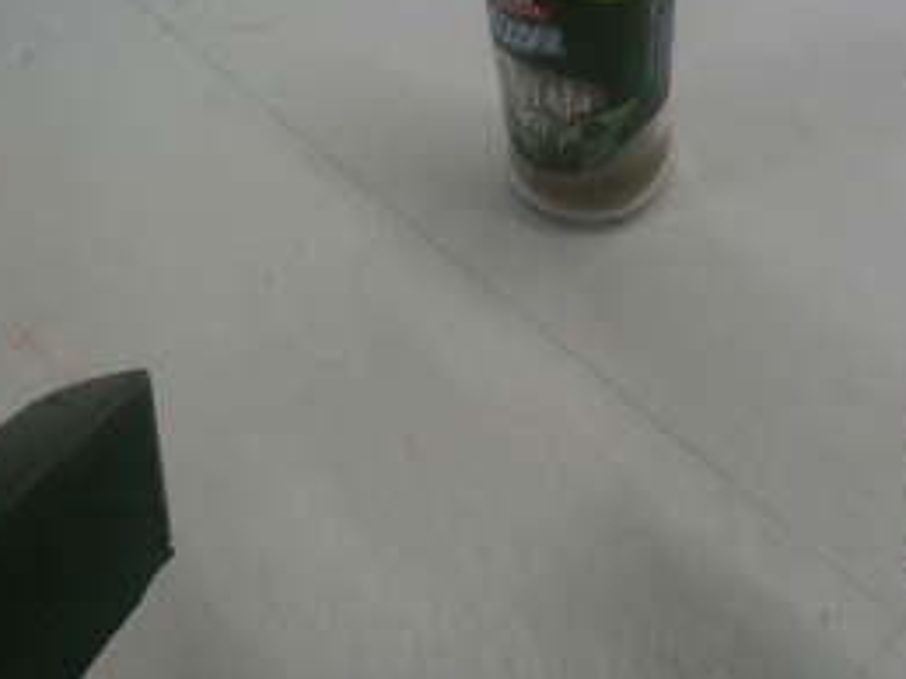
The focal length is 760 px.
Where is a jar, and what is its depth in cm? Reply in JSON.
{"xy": [578, 78], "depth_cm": 15.0}
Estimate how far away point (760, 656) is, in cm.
13.2
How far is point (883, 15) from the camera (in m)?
0.21
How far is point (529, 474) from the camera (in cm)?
15.7
